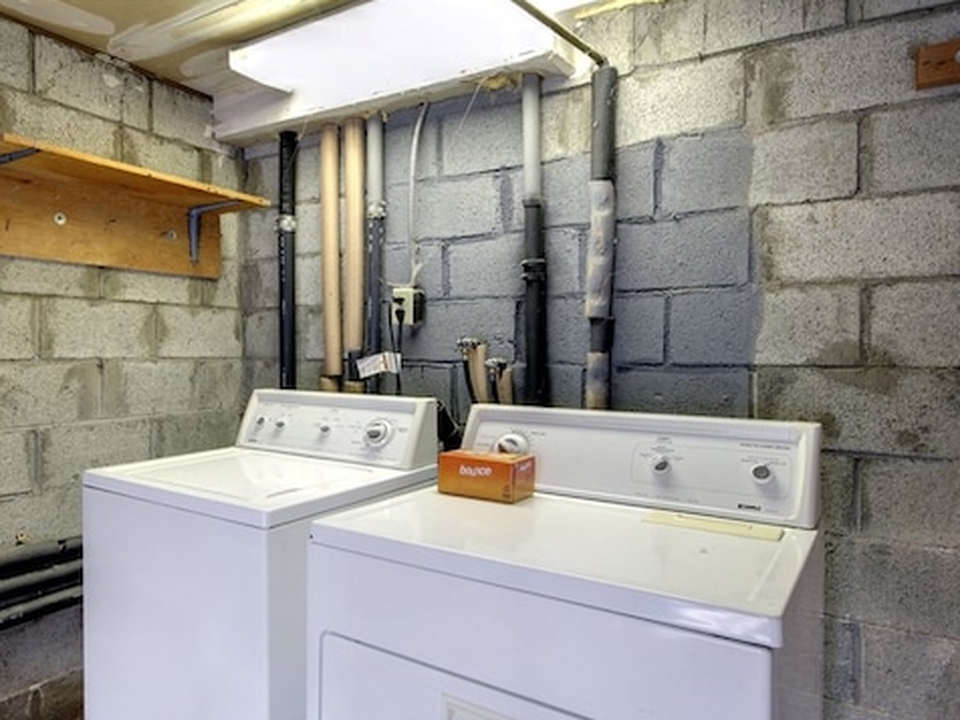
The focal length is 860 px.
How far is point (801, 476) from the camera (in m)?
1.405
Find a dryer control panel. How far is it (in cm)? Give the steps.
Location: (664, 460)
Edges: (466, 432), (817, 481)
Size in the image = sqrt((817 - 466)^2 + (481 - 432)^2) = 354 px
Physical size ≈ 62.3 cm
Distance from the camera = focal length * physical size / size in the image = 860 * 62.3 / 354 = 151.4 cm
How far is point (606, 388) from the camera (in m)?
1.810
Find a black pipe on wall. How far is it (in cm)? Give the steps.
Location: (287, 259)
Edges: (287, 132), (287, 388)
Size in the image = 388 - 132 = 256 px
Physical size ≈ 68.2 cm
Distance from the camera = focal length * physical size / size in the image = 860 * 68.2 / 256 = 229.1 cm
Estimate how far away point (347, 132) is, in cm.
215.8
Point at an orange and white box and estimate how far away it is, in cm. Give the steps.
Location: (489, 474)
Edges: (440, 472), (535, 478)
Size in the image = sqrt((535 - 440)^2 + (478 - 472)^2) = 95 px
Physical size ≈ 17.3 cm
Distance from the camera = focal length * physical size / size in the image = 860 * 17.3 / 95 = 156.6 cm
